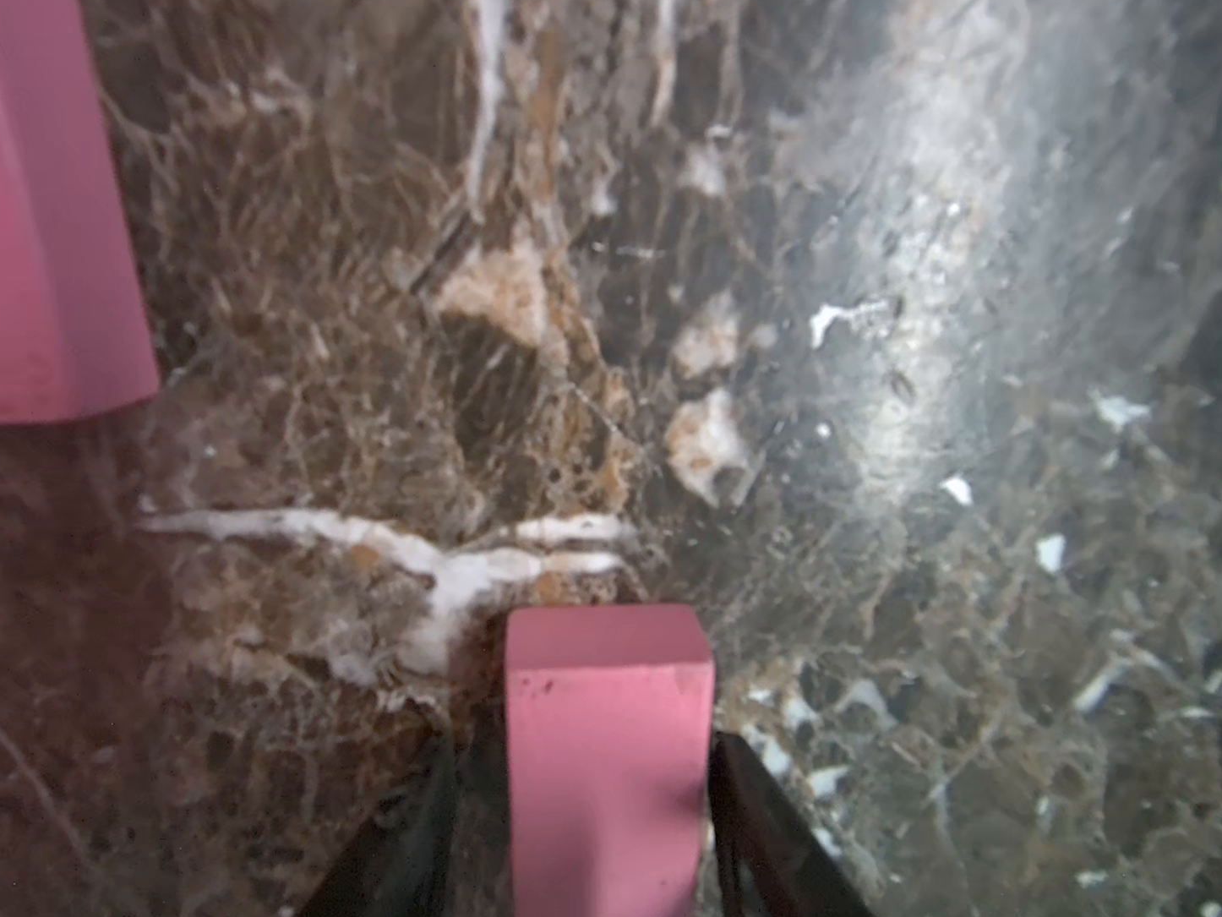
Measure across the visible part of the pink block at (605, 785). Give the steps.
True size ≈ 2.8 cm
Opposite edges: (510, 785), (704, 785)
Apparent size = 704 − 510 = 194 px
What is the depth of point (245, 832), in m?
0.099
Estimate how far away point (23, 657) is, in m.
0.088
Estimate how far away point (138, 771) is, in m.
0.095
